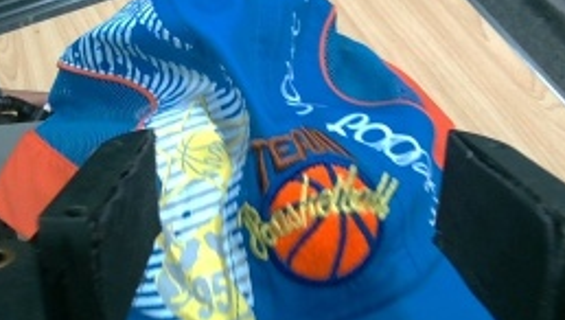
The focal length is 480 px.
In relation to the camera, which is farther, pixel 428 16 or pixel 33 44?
pixel 428 16

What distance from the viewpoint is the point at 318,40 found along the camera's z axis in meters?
0.191

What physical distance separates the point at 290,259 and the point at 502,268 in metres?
0.057

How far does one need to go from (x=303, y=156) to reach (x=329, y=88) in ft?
0.206

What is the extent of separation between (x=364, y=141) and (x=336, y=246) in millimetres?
35

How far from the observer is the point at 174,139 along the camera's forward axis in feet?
0.467

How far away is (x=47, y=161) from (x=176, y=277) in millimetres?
81

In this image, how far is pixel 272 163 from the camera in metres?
0.119

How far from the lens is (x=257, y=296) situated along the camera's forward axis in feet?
0.433

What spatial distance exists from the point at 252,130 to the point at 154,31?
5.0cm

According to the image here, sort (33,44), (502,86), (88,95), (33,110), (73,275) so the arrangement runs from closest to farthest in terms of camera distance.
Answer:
(73,275) → (88,95) → (33,110) → (33,44) → (502,86)

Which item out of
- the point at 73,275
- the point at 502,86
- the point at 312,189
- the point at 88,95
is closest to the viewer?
the point at 73,275

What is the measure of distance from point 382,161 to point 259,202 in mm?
38

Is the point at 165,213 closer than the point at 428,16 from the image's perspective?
Yes

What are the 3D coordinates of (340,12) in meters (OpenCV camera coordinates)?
(0.062, -0.159, 0.505)

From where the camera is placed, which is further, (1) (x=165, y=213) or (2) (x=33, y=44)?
(2) (x=33, y=44)

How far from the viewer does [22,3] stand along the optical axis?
121.5cm

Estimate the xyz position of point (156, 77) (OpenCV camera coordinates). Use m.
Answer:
(-0.043, -0.028, 0.159)

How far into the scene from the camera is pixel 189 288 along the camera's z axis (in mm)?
139

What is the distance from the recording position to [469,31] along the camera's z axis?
1.674 feet

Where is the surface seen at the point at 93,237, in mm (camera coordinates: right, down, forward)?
(-27, 11, 67)

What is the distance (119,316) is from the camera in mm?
76

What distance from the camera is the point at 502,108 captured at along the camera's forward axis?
470mm
